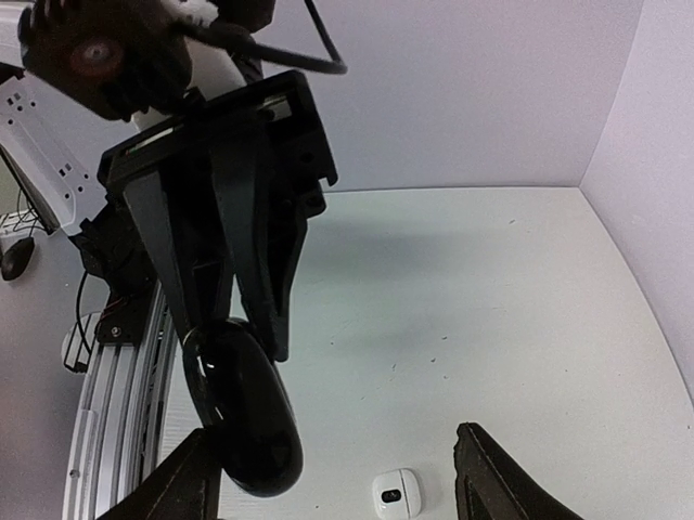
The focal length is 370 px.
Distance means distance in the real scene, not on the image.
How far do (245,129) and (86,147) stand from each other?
0.59 m

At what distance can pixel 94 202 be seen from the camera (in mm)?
362

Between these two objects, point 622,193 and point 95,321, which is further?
point 622,193

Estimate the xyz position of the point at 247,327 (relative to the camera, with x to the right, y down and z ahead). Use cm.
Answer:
(-2.8, 2.0, 11.0)

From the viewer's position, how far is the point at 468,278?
0.50 metres

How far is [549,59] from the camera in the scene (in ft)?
1.47

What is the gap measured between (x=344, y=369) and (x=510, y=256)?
305 mm

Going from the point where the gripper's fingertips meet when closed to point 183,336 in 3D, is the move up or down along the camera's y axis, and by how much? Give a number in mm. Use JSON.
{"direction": "up", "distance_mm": 27}

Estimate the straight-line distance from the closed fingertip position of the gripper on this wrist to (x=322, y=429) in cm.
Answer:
31.1

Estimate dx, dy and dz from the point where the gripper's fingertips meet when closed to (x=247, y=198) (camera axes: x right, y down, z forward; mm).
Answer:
(-30, -73, 28)

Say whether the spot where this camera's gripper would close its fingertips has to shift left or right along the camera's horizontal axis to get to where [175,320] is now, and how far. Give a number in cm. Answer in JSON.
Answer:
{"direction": "left", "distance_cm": 5.5}

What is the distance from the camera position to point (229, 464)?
9.2 cm

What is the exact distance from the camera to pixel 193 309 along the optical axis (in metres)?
0.12

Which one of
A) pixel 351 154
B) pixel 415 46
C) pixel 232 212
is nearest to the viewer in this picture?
pixel 232 212

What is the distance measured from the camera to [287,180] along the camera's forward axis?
0.16 metres

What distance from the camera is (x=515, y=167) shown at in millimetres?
604

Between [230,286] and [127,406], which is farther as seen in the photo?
[127,406]

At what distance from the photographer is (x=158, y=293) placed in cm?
48.0

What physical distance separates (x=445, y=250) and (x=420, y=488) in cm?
33.2

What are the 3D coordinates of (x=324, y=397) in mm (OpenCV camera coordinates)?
(-17, 153, 400)

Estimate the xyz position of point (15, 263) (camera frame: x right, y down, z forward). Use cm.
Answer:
(-59.6, 0.6, 50.7)

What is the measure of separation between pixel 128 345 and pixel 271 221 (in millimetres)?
387

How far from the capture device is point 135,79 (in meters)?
0.09

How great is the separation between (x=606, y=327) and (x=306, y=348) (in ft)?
1.39

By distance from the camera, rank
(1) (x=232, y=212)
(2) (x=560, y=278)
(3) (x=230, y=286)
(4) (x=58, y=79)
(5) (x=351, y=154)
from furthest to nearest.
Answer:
(5) (x=351, y=154) → (2) (x=560, y=278) → (3) (x=230, y=286) → (1) (x=232, y=212) → (4) (x=58, y=79)

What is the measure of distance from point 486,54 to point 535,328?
38.8 cm

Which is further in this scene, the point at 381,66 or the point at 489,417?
the point at 381,66
